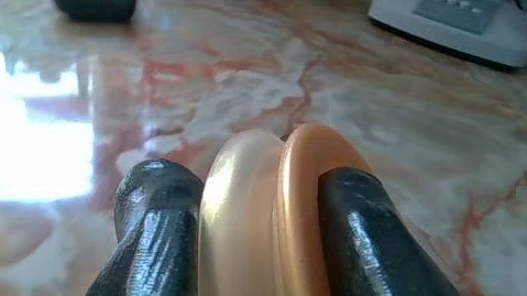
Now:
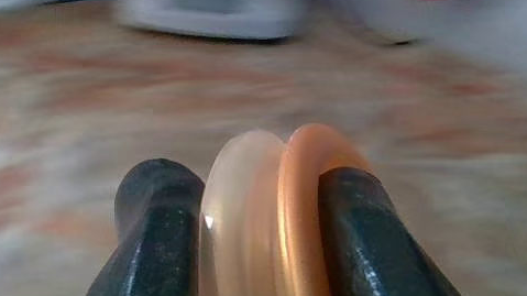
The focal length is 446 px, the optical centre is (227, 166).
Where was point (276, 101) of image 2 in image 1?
[510, 118]
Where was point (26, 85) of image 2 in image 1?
[297, 45]
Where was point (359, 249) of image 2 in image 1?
on the gripper
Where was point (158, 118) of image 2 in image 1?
[408, 100]
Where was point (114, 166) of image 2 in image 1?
[378, 124]
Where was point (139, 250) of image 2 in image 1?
on the gripper
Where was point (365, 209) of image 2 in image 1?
on the gripper
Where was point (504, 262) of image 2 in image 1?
out of view
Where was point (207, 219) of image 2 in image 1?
moved
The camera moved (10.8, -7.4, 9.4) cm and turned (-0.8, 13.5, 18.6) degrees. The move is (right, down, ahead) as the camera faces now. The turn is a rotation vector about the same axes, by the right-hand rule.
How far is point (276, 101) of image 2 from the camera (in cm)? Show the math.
In image 1: (510, 118)
Lens distortion: small
Corrected for the turn = (510, 118) rotated by (0.8, -13.5, -18.6) degrees = (355, 54)
Shift in x = 355 - 276 = 79 px
Pixels from centre = 355 - 227 = 128 px
Depth = (focal length * move right - pixels from centre * move ahead) / shift = (446 * 10.8 - 128 * 9.4) / 79 = (4816.8 - 1203.2) / 79 = 3613.6 / 79 = 45.7 cm
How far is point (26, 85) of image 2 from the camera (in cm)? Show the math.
In image 1: (297, 45)
Lens distortion: small
Corrected for the turn = (297, 45) rotated by (0.8, -13.5, -18.6) degrees = (150, 39)
Shift in x = 150 - 26 = 124 px
Pixels from centre = 150 - 227 = -77 px
Depth = (focal length * move right - pixels from centre * move ahead) / shift = (446 * 10.8 - (-77) * 9.4) / 124 = (4816.8 - (-723.8)) / 124 = 5540.6 / 124 = 44.7 cm
